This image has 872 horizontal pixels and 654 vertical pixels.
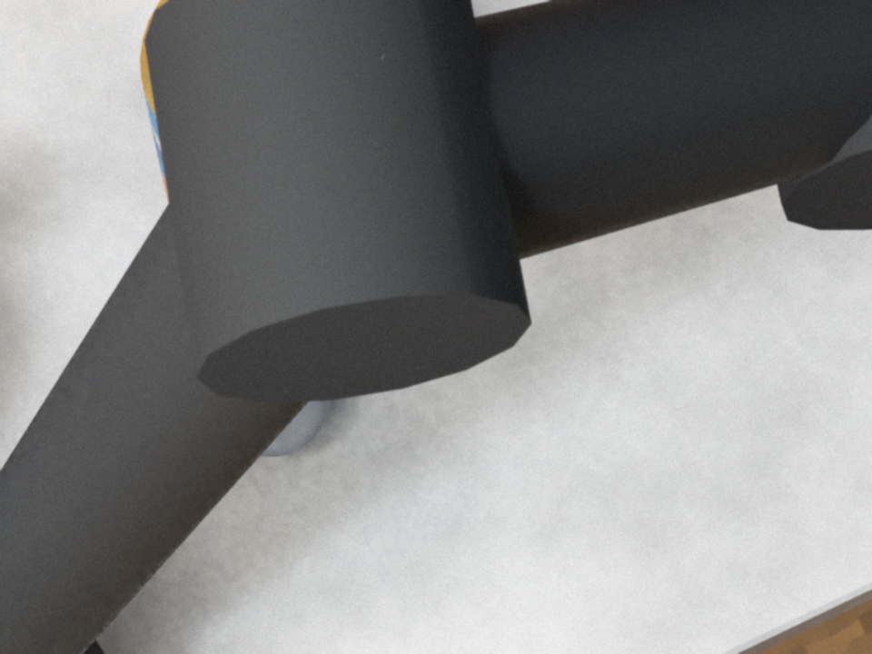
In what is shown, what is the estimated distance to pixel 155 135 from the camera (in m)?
0.965

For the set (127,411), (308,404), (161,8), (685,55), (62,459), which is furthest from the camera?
(308,404)

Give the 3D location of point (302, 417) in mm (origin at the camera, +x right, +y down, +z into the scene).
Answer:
(-44, 30, 985)

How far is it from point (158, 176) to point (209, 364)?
21.08 inches

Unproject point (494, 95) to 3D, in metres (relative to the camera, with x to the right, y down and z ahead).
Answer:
(0.010, -0.041, 0.529)

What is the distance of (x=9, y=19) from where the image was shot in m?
1.059

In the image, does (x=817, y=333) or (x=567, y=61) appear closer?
(x=567, y=61)

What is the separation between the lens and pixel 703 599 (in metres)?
1.004

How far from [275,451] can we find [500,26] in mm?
462

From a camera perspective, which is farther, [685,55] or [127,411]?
[127,411]

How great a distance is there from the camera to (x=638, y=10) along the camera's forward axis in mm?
562

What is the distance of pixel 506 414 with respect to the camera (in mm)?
1021

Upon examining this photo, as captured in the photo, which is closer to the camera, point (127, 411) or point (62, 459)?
point (127, 411)

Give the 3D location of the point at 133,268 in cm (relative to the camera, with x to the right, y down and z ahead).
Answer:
(-6.0, -1.2, 59.1)

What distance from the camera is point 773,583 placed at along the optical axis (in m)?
1.006

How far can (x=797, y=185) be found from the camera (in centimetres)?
60.7

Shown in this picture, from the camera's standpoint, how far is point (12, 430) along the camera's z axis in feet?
3.335

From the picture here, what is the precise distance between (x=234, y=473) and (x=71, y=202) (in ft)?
1.386

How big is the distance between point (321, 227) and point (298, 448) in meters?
0.501

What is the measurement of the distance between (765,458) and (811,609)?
54 mm

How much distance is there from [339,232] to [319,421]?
497 mm

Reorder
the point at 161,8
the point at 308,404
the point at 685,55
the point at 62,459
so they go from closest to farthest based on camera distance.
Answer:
the point at 161,8 → the point at 685,55 → the point at 62,459 → the point at 308,404

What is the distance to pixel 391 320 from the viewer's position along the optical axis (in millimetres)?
507
